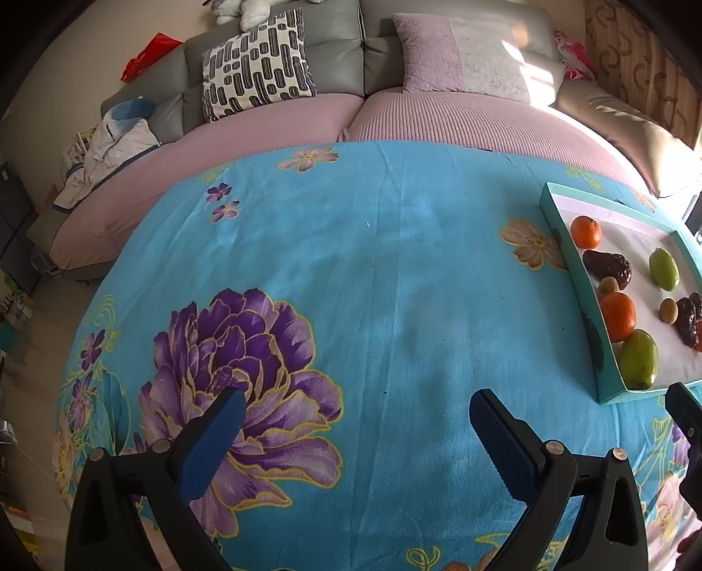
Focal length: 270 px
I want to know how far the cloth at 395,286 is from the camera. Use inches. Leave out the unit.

8.0

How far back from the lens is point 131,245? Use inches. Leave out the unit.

11.5

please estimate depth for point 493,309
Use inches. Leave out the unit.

7.1

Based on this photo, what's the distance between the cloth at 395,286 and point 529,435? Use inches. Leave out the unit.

5.9

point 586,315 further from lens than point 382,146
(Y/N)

N

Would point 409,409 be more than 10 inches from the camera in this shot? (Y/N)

N

